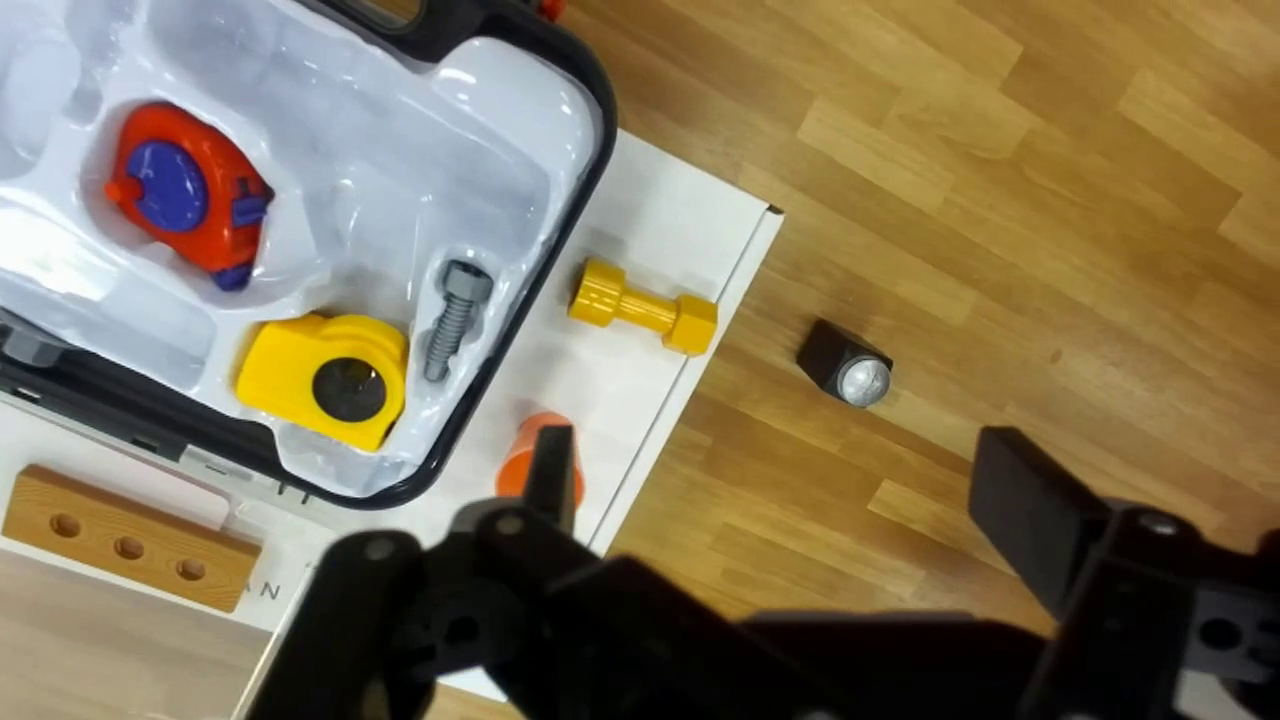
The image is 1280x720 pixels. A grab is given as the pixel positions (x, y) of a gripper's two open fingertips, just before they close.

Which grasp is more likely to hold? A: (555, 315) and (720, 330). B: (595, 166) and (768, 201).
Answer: A

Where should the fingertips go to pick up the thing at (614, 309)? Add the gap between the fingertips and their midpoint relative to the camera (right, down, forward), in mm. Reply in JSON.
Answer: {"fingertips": [[628, 337], [657, 268]], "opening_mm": 37, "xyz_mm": [1, -29, 355]}

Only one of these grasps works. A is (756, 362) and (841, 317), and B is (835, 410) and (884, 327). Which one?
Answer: B

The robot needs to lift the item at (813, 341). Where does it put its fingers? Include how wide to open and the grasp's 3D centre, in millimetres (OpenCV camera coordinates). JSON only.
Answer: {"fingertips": [[792, 341], [900, 382]], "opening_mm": 80, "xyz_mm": [131, 0, 466]}

